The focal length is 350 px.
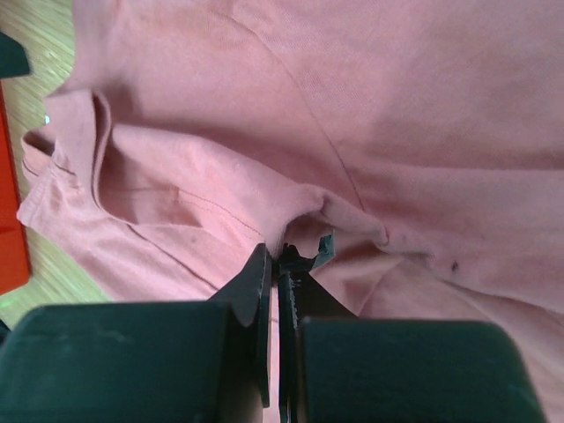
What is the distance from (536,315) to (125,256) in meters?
0.23

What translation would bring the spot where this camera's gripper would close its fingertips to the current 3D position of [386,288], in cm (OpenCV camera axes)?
(4.8, 1.6, 0.1)

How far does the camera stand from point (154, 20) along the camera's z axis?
0.558 ft

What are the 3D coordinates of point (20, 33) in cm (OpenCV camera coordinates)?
(-18.2, -12.4, 23.7)

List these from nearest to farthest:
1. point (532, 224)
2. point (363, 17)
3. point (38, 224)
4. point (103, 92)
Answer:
point (532, 224) → point (363, 17) → point (103, 92) → point (38, 224)

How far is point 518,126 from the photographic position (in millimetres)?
116

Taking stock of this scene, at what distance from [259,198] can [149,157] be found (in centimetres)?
7.2

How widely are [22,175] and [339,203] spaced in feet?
0.93

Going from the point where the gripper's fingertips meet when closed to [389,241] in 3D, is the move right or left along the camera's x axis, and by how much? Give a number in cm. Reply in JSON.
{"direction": "right", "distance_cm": 4.3}

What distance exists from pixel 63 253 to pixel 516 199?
0.31 metres

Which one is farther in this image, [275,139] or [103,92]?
[103,92]

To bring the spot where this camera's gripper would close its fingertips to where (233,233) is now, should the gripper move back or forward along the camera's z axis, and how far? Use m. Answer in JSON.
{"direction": "forward", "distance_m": 0.026}

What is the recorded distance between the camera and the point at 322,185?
5.72 inches

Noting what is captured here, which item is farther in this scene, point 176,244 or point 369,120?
point 176,244

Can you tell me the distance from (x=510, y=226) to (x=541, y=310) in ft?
0.11

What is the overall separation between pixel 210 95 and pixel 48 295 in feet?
0.87

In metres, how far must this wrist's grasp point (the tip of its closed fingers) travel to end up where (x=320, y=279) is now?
0.02

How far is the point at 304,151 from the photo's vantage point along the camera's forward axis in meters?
0.15

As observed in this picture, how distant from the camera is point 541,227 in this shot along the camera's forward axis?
0.359 feet

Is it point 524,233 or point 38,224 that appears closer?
point 524,233

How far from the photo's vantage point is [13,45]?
0.479 ft

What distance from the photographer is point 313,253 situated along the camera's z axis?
145 mm

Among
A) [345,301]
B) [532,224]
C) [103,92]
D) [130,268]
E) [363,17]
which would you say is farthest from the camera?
[130,268]

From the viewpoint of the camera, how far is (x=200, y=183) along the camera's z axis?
16.2cm

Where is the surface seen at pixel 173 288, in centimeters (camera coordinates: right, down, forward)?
(-6.8, 4.8, 21.4)

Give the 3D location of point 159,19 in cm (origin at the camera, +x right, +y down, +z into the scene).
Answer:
(-6.1, -9.4, 16.8)

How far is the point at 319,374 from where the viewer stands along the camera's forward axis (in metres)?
0.03
